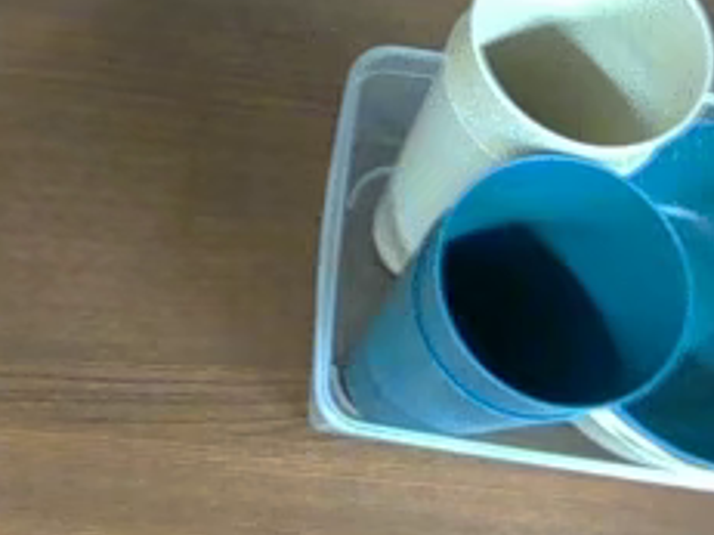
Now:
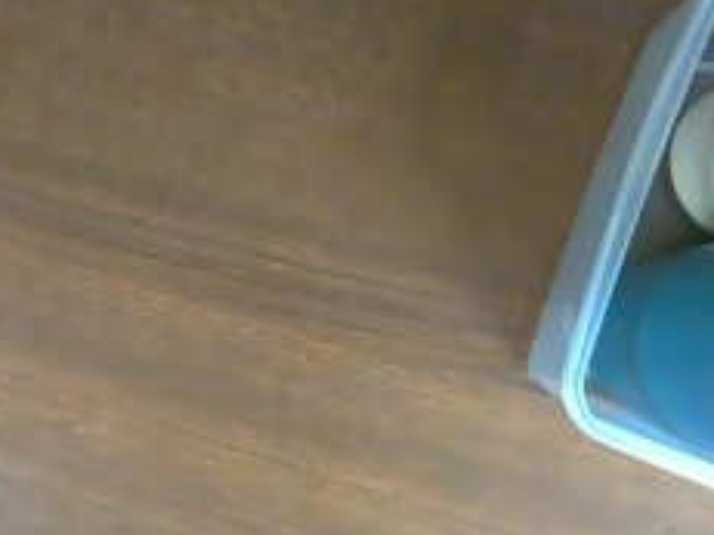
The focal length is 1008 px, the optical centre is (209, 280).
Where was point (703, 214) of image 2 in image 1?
[397, 265]
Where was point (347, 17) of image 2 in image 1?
[112, 183]
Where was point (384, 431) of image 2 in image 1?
[210, 500]
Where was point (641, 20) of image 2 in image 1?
[330, 147]
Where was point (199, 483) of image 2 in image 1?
out of view
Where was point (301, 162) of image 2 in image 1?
[97, 299]
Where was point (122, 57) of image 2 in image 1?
out of view
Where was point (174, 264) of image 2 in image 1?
[10, 401]
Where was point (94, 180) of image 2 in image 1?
out of view
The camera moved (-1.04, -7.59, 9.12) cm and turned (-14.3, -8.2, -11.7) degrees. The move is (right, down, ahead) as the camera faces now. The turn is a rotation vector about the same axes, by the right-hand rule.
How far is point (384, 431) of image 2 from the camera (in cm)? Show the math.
Match in image 1: (210, 500)
Lens distortion: small
Corrected for the turn = (210, 500) rotated by (14.3, 8.2, 11.7) degrees = (335, 257)
Shift in y = 257 − 431 = -174 px
Pixels from centre = 257 − 280 = -23 px
Depth = (focal length × move down − pixels from centre × move ahead) / shift = (1008 × (-7.59) − (-23) × 9.12) / (-174) = (-7650.72 − (-209.76)) / (-174) = -7440.96 / (-174) = 42.8 cm
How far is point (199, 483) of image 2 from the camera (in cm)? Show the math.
Match in image 1: out of view, so can't triangulate
Depth by eye ≈ 43.7 cm
